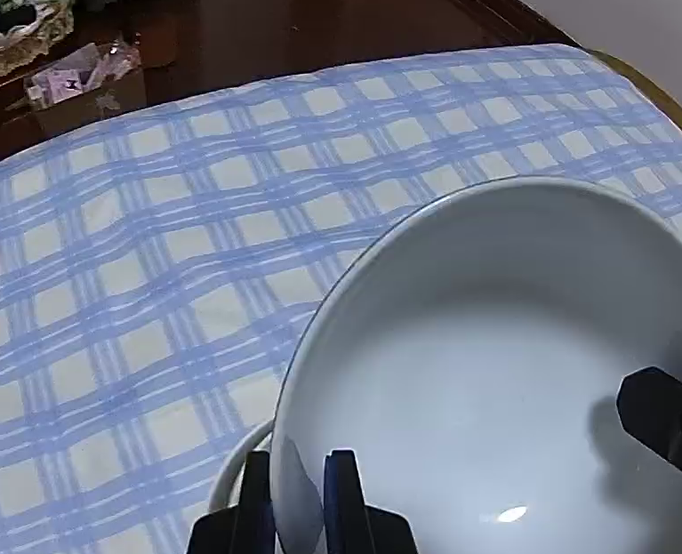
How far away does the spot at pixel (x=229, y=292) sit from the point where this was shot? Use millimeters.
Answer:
Depth: 332 mm.
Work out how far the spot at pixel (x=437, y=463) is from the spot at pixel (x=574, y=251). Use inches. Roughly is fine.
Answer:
I get 3 in.
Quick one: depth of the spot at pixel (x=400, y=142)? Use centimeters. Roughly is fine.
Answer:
Estimated at 44 cm.
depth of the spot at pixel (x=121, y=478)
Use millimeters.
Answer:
Depth: 264 mm.
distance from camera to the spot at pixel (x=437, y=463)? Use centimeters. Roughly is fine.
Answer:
Maybe 14 cm.
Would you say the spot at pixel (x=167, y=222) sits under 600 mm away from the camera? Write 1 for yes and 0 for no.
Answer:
1
